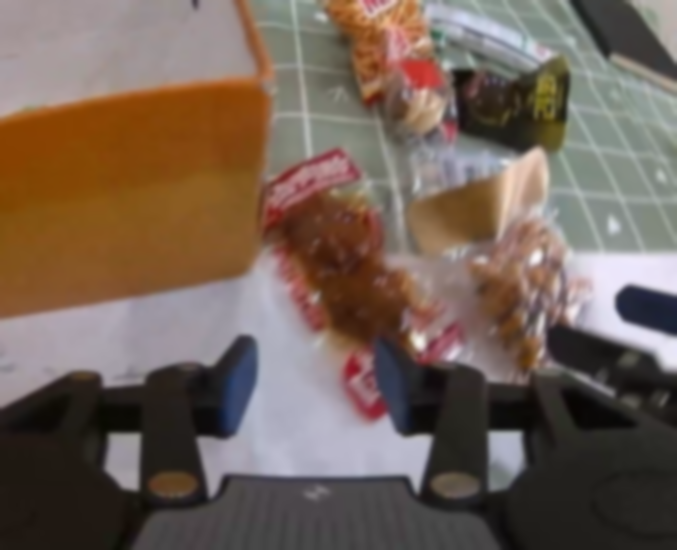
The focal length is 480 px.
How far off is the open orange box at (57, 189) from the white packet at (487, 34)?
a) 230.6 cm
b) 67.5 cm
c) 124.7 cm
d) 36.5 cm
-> d
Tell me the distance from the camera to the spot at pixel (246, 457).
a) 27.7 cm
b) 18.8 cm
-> b
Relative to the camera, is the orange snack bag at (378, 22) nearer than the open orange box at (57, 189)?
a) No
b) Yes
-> a
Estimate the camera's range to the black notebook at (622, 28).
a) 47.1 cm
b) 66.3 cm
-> a
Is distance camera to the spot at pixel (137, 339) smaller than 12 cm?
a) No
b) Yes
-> a
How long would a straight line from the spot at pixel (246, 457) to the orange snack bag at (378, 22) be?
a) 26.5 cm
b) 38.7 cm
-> a
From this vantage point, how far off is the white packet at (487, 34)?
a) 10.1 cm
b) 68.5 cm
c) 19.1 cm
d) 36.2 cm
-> d
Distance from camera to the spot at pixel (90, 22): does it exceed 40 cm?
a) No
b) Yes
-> a
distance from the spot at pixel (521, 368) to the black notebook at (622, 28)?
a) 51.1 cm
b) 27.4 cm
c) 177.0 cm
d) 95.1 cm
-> a
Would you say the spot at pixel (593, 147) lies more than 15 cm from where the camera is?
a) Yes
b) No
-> a
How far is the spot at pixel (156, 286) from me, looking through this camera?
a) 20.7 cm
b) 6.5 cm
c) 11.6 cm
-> a
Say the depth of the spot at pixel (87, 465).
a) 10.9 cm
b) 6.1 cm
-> b
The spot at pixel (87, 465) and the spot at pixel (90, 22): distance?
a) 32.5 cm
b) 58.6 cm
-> a
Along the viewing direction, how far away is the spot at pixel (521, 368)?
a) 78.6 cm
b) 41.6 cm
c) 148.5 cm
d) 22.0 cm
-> d
